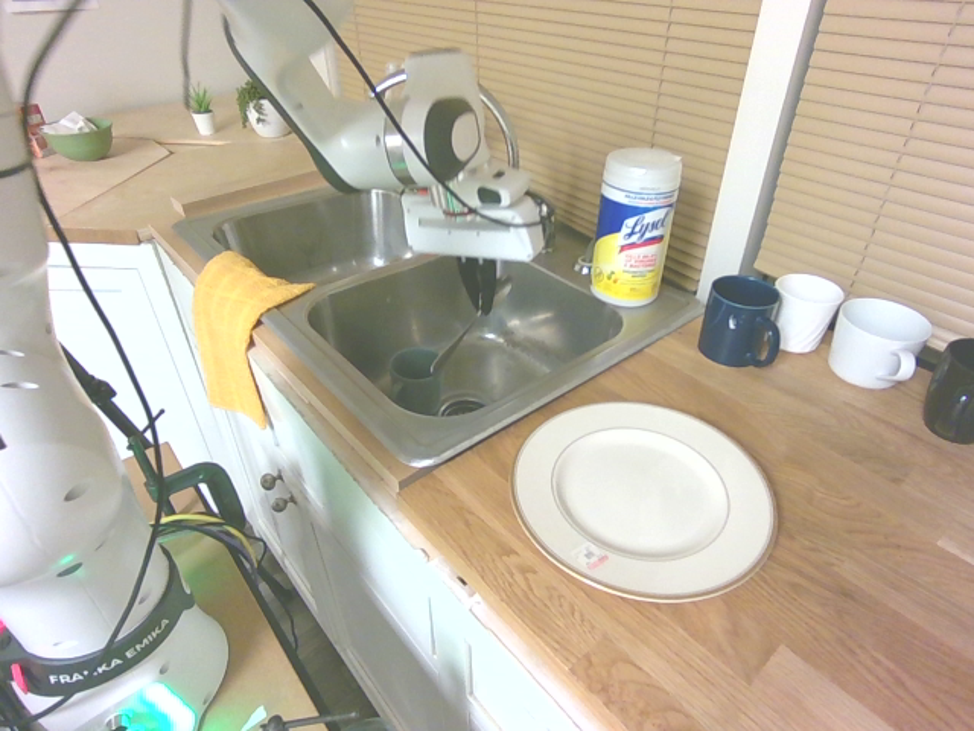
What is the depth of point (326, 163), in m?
0.662
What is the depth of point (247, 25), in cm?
45.8
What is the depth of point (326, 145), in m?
0.645
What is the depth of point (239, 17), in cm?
45.2
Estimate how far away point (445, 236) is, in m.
0.812
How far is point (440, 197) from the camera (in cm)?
74.6
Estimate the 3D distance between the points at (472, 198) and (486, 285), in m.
0.138
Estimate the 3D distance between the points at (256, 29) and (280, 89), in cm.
10.2
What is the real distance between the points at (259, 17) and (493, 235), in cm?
38.3
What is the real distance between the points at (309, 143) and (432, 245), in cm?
23.2
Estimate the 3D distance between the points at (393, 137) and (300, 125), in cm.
9.4
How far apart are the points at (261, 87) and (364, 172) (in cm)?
13.1
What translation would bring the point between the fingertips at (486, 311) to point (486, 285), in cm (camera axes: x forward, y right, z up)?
-4.3, 0.0, 3.2
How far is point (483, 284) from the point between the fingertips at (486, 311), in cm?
5.4
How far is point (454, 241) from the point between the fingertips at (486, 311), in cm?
12.0
